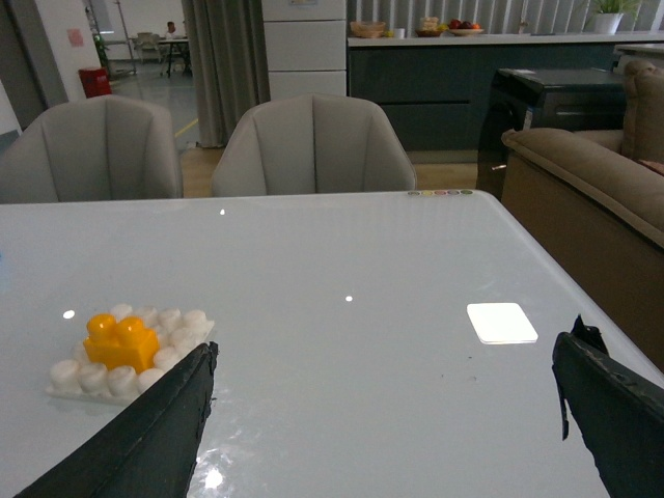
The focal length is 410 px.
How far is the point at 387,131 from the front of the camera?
0.982 metres

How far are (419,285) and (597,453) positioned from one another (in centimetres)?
51.3

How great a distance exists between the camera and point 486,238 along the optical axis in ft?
2.357

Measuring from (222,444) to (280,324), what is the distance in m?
0.175

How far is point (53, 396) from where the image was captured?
0.422 metres

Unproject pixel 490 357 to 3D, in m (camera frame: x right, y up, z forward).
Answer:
(0.178, -0.117, 0.466)

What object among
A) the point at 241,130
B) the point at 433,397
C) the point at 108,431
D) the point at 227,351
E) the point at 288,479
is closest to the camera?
the point at 108,431

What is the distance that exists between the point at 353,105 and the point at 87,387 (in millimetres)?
827

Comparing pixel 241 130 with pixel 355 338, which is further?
pixel 241 130

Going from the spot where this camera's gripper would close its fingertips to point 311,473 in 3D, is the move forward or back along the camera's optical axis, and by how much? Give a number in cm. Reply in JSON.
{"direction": "forward", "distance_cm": 25.0}

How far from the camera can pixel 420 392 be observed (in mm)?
423

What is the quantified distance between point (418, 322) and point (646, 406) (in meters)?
0.456

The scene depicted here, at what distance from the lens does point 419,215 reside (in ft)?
2.640

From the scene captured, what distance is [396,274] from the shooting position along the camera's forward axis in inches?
24.41

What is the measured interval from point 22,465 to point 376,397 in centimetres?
32.4

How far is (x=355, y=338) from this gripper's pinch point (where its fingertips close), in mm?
406

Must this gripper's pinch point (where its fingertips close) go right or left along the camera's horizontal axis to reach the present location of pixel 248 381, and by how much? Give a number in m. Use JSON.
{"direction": "left", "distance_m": 0.098}

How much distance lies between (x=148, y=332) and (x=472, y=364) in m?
0.355

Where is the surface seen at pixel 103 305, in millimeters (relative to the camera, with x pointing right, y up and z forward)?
(-315, -71, 563)

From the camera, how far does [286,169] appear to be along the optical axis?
1.028 m

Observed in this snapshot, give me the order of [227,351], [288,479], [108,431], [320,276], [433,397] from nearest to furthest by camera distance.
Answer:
[108,431] → [288,479] → [433,397] → [227,351] → [320,276]

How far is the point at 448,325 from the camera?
516 mm

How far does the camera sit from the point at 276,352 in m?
0.477

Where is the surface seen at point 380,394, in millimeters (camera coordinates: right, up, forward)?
(49, -145, 423)

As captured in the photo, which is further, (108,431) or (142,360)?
(142,360)

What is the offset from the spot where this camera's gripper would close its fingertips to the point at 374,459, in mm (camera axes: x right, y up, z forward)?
(28, -158, 261)

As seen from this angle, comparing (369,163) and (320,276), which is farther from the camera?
(369,163)
